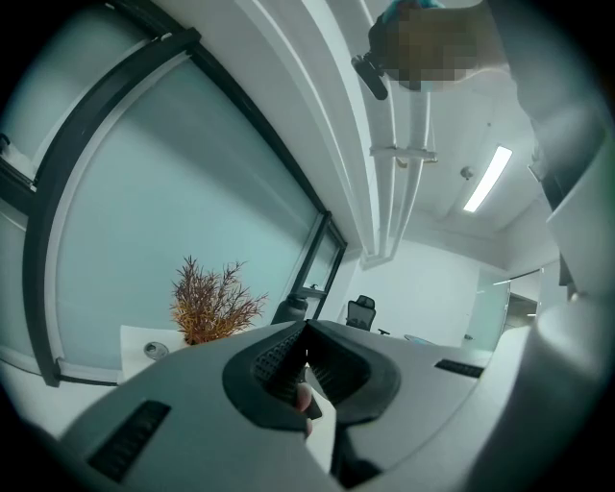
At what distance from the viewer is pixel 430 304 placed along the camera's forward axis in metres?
2.159

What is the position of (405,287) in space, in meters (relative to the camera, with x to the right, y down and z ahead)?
(1.913, 0.776, 2.458)

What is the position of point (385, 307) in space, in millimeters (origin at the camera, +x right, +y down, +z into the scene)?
(1531, 1143, 2492)

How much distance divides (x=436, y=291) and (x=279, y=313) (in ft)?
10.142

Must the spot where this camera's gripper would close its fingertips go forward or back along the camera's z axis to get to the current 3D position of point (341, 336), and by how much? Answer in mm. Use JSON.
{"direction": "back", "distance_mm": 31}

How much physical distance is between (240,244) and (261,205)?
0.952 feet

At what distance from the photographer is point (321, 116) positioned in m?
0.625

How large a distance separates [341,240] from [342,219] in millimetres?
551

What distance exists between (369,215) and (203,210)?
65.39 inches

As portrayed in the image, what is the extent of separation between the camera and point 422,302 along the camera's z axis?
2.233 meters

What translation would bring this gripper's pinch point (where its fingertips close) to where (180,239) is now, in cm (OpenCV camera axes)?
(-60.4, -9.2, 45.0)

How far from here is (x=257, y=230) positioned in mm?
934

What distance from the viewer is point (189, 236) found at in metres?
0.596

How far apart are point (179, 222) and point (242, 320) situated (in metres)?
0.573

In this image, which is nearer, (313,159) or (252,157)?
(252,157)

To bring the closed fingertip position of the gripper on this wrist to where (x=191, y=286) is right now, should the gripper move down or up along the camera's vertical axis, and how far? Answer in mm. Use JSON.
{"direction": "down", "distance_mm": 27}

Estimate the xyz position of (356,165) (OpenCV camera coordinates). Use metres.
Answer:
(0.403, -0.670, 1.058)

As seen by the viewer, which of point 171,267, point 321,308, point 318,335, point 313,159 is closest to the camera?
point 318,335

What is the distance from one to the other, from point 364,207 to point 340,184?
2.143 ft

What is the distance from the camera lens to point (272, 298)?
4.057 ft

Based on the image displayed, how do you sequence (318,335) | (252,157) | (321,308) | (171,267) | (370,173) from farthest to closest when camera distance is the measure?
1. (321,308)
2. (370,173)
3. (252,157)
4. (171,267)
5. (318,335)

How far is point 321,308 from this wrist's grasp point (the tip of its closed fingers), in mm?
2191

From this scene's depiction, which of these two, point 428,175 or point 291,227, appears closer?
point 291,227

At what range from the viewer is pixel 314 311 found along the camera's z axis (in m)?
2.115

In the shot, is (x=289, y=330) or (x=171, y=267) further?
(x=171, y=267)

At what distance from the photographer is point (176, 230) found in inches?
21.07

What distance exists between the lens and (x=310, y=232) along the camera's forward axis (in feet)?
4.860
